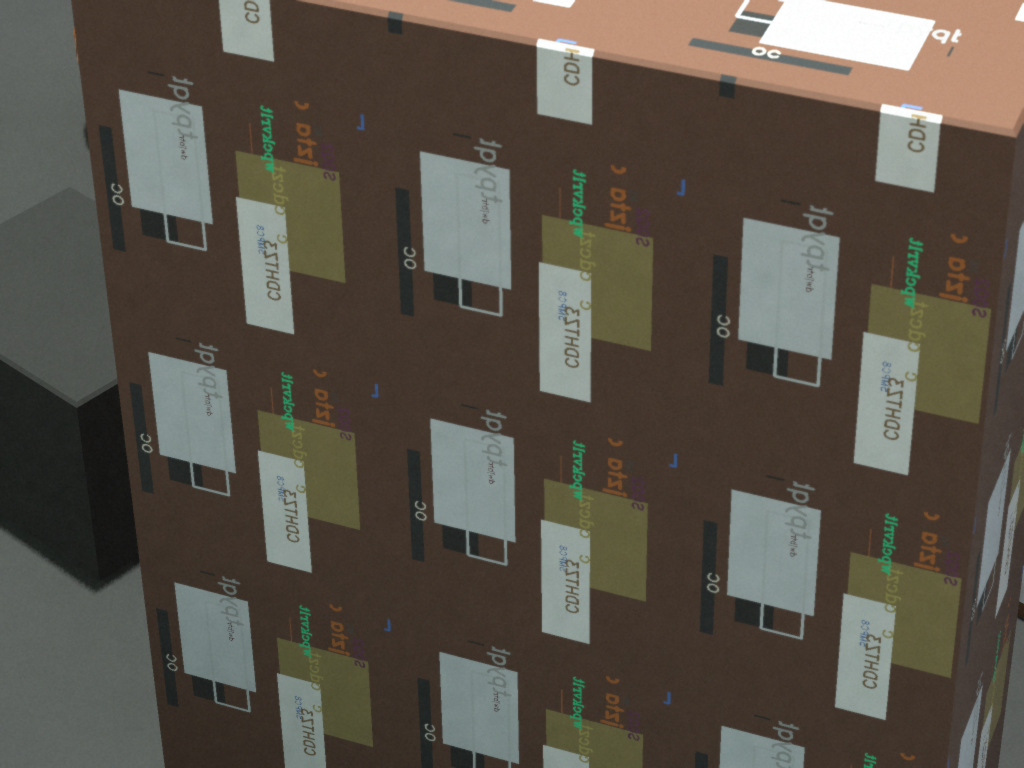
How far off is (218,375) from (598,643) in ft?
0.277

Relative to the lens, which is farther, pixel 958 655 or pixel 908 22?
pixel 958 655

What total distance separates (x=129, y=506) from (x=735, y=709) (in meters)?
0.181

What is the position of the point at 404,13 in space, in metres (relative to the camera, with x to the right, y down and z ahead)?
(-0.017, -0.059, 0.455)

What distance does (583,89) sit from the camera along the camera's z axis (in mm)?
449

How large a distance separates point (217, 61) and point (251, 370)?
0.064 metres

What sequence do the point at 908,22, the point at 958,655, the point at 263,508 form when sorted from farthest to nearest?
the point at 263,508
the point at 958,655
the point at 908,22

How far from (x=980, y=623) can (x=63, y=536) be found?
23.2cm

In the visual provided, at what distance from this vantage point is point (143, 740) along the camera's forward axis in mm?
604

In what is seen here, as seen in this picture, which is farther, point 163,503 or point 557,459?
point 163,503

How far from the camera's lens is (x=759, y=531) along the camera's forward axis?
19.25 inches

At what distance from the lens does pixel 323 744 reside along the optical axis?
1.852ft

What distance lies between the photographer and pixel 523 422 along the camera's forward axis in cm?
49.5

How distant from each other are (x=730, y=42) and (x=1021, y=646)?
0.733 feet

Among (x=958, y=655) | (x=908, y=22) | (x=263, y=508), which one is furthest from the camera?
(x=263, y=508)

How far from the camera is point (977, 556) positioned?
484 mm

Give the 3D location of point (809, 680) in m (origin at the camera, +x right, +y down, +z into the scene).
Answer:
(0.053, 0.053, 0.505)

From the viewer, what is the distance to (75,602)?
2.098 ft

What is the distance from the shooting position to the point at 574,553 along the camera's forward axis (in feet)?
1.668

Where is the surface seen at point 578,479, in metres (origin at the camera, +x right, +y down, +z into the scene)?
(0.012, 0.017, 0.498)

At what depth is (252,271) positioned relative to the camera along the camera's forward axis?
0.498m

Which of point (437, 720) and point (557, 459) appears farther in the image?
point (437, 720)

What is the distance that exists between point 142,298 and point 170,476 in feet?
0.134
